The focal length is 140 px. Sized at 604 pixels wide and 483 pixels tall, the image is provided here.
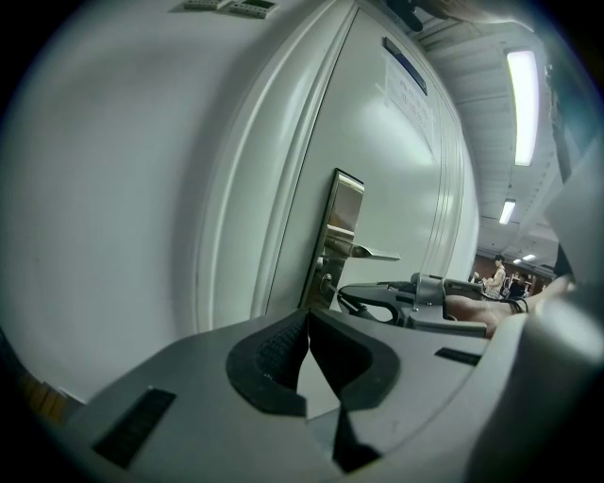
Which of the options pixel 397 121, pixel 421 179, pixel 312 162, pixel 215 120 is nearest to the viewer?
pixel 215 120

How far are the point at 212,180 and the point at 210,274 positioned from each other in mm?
113

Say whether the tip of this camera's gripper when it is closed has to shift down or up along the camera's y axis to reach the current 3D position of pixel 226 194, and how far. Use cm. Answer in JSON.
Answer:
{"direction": "up", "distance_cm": 10.5}

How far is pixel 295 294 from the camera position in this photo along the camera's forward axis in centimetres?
24.3

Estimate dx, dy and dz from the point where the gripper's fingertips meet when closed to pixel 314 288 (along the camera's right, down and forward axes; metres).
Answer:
(0.010, 0.032, 0.136)

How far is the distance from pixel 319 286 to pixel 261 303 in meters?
0.10

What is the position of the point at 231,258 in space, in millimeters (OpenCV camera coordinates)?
(-93, 23, 169)

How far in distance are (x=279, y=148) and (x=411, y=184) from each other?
370 millimetres

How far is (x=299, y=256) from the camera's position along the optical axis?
0.23 meters

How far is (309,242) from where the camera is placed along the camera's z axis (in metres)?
0.23

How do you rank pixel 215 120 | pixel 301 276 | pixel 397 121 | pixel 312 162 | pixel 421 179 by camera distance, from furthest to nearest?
pixel 421 179 → pixel 397 121 → pixel 301 276 → pixel 312 162 → pixel 215 120

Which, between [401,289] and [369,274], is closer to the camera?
[401,289]

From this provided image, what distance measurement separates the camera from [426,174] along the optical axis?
363mm

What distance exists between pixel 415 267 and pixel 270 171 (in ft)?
1.78

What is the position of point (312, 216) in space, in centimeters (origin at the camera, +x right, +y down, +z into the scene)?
(1.3, -3.9, 22.7)

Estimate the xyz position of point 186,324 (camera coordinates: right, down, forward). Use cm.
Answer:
(-17.7, 12.6, 15.9)

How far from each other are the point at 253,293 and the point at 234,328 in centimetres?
14.7

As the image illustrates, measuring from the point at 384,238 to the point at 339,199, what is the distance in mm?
170

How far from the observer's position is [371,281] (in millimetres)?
325

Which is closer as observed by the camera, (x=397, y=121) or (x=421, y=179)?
(x=397, y=121)

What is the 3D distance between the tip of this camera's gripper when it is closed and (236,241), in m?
0.12

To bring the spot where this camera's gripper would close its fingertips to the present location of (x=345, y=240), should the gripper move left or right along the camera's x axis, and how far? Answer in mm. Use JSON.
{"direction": "right", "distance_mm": 66}

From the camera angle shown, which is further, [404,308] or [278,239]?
[278,239]

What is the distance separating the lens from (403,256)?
0.37 m

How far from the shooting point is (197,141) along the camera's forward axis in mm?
130

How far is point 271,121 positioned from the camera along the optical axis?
150 mm

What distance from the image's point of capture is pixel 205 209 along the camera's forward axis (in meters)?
0.14
